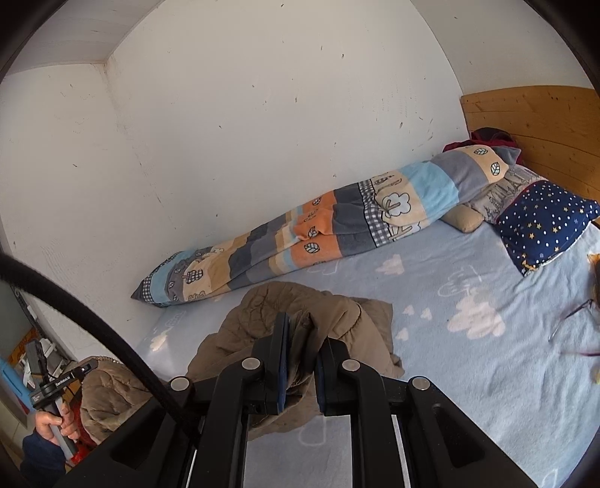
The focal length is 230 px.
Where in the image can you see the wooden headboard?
(543, 124)

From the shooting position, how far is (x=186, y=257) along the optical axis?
116.9 centimetres

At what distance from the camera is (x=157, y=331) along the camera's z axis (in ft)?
2.966

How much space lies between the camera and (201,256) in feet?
3.633

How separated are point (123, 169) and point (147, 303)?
0.870 metres

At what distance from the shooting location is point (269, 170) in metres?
1.142

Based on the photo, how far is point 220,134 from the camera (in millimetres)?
1067

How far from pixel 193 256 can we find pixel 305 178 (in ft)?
2.378

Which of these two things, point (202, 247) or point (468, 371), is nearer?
point (468, 371)

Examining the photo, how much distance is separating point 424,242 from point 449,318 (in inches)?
12.74

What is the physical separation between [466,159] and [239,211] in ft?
3.792

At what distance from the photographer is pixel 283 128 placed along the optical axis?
1.020 metres

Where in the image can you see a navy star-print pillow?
(543, 221)

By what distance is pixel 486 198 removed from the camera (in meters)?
0.546

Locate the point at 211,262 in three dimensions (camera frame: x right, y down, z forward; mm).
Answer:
(-376, 23, 965)

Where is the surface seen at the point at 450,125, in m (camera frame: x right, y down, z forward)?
(0.818, -0.699, 0.852)

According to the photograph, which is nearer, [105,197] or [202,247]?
[105,197]

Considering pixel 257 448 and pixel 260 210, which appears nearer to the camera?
pixel 257 448

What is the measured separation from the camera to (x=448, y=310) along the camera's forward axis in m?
0.393
